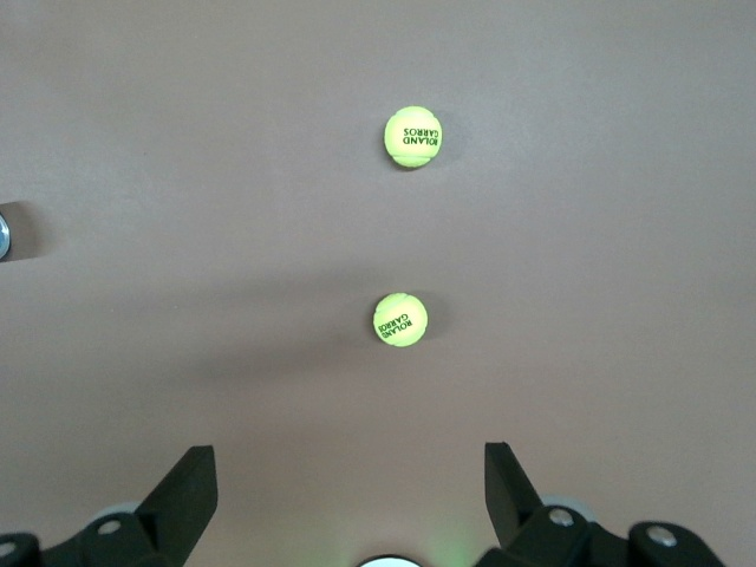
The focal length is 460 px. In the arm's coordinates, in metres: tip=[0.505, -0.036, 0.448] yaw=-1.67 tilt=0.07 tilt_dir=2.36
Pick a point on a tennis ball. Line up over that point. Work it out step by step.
Tennis ball: pixel (414, 129)
Where the gripper would land: (384, 272)
Gap right in the image ≈ 0.037 m
Gap up in the image ≈ 0.172 m
Image right, in the arm's axes = (cos(yaw), sin(yaw)) = (cos(-1.67), sin(-1.67)) = (-0.099, -0.995)
Image up, in the arm's axes = (-sin(yaw), cos(yaw)) = (0.995, -0.099)
Move = gap right * image right + gap up * image up = 0.037 * (-0.099, -0.995) + 0.172 * (0.995, -0.099) = (0.167, -0.054) m
Goal = tip + move = (0.505, -0.036) + (0.167, -0.054) = (0.672, -0.090) m
Length of the move = sqrt(0.167^2 + (-0.054)^2) = 0.176 m
Lined up before the move (within 0.02 m)? 0.176 >= 0.02, so no
